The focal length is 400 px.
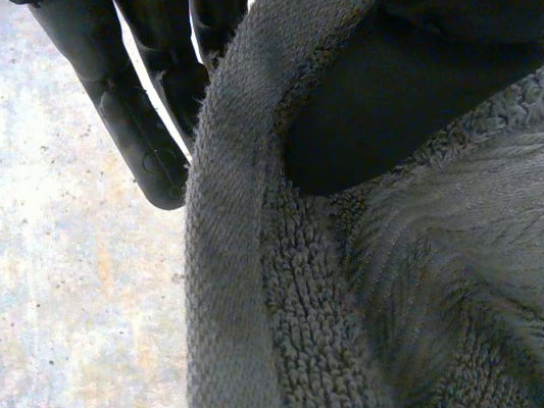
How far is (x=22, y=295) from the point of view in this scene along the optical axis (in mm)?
654

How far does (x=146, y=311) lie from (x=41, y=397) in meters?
0.190

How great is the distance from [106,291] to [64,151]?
0.923 feet

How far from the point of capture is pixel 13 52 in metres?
0.820

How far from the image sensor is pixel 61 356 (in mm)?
624

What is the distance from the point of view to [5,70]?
803 millimetres

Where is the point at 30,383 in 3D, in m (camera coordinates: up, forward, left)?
(-0.272, 0.608, 0.366)

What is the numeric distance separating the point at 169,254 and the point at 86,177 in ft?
0.707

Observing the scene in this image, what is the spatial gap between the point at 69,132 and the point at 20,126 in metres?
0.093

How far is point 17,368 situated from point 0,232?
231 mm

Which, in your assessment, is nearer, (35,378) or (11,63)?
(35,378)

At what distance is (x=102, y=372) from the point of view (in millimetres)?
620

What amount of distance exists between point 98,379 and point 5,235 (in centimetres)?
29.7

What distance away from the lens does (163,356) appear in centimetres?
63.5

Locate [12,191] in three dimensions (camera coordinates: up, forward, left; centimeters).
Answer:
(2.3, 71.6, 46.3)

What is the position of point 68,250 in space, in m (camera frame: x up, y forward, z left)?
(-0.079, 0.685, 0.346)

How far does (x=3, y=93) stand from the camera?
785mm

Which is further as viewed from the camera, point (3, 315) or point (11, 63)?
point (11, 63)

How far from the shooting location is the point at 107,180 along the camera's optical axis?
735 millimetres

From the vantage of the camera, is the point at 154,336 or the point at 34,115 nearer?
the point at 154,336

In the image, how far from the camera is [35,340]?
63.0cm
